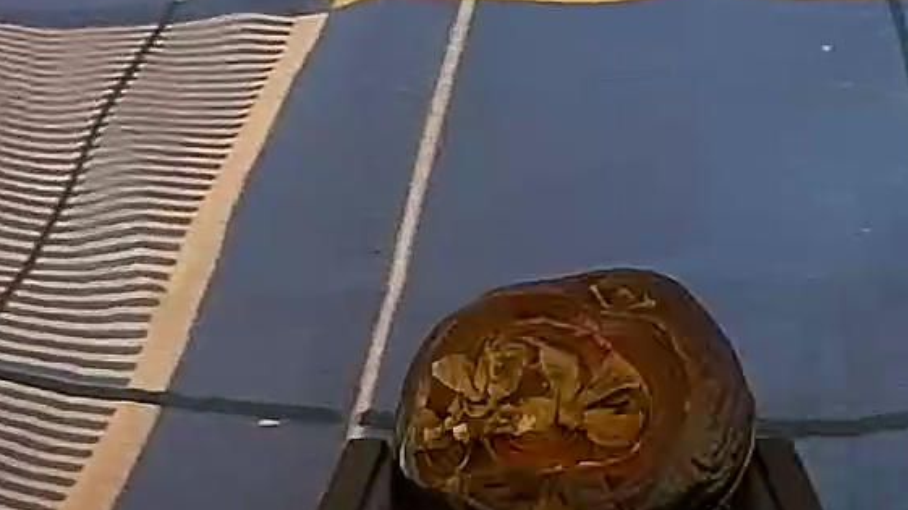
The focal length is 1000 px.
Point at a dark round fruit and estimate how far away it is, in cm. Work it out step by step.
Location: (573, 423)
Edges: (396, 464), (751, 397)
Span in the image = √((751 − 396)² + (464 − 397)²) = 361 px
True span ≈ 4.1 cm
Distance from the camera = focal length × true span ÷ span in the image = 1000 × 4.1 ÷ 361 = 11.4 cm
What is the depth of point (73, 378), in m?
0.155
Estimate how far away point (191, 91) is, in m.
0.208
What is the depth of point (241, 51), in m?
0.215
